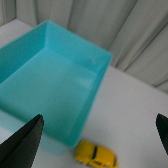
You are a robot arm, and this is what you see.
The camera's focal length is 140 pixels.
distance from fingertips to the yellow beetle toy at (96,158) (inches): 9
